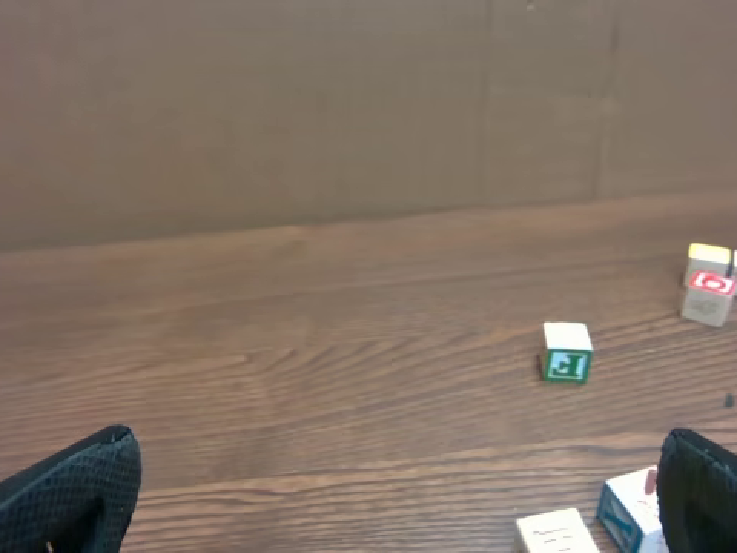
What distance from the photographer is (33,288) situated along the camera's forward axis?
53.2 centimetres

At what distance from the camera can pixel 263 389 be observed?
1.192 feet

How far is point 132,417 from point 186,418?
40mm

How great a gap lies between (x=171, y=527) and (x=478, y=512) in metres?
0.165

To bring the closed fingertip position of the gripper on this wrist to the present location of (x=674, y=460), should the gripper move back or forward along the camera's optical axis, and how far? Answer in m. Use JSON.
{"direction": "back", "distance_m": 0.020}

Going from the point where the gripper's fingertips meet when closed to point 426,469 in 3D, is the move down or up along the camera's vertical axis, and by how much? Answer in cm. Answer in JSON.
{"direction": "down", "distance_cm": 7.9}

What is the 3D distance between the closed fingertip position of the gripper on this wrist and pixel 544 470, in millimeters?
224

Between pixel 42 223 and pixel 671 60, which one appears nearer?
pixel 671 60

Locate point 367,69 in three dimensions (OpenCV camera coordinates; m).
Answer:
(0.000, -0.228, 0.551)

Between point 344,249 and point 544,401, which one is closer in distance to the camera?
point 544,401

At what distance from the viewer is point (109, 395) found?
372 mm

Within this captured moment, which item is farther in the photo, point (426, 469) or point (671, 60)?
point (671, 60)

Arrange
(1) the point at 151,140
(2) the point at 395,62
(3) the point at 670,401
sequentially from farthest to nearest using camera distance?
1. (1) the point at 151,140
2. (2) the point at 395,62
3. (3) the point at 670,401

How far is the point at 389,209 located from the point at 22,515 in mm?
583

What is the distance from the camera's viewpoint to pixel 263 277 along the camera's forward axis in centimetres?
51.0

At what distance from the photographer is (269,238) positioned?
59.2cm

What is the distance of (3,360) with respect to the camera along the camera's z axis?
42.3cm

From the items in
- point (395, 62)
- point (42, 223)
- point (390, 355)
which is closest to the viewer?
point (390, 355)

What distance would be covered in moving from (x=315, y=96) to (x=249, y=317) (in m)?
0.269

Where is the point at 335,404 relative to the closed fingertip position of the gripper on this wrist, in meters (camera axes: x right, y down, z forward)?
(-0.026, 0.054, 0.247)

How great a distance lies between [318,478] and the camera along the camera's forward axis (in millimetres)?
292

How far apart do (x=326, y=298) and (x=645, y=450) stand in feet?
1.287

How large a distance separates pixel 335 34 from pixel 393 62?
68 mm

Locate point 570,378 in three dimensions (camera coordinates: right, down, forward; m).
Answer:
(0.139, 0.071, 0.337)

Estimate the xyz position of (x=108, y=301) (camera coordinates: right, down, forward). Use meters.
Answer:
(-0.251, 0.025, 0.493)

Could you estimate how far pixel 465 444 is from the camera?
30.3 cm

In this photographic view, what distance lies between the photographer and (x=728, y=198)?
58.3cm
